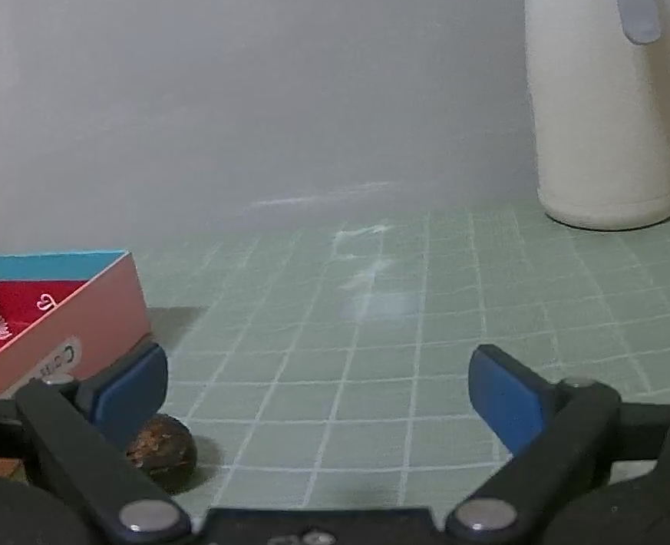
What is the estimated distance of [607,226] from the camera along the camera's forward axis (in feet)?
1.277

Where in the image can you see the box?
(28,318)

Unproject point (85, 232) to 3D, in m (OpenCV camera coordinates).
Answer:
(-0.302, -0.044, 0.646)

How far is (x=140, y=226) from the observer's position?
62.5cm

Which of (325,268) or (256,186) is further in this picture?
(256,186)

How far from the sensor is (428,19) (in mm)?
477

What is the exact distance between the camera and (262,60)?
524 millimetres

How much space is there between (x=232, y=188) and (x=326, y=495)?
0.423 metres

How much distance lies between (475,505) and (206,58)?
0.551m

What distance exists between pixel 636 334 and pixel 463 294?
0.115 m

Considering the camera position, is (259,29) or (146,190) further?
(146,190)

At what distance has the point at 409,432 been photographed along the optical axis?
238mm

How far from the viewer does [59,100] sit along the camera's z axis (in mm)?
588

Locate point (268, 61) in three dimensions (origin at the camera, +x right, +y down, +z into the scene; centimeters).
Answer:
(-6.4, -20.3, 52.3)

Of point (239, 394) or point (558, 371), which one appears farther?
point (239, 394)

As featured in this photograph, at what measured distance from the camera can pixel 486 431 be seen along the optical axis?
22.7 centimetres

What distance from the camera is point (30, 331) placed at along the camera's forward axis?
25.5 cm

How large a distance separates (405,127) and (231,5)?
209mm
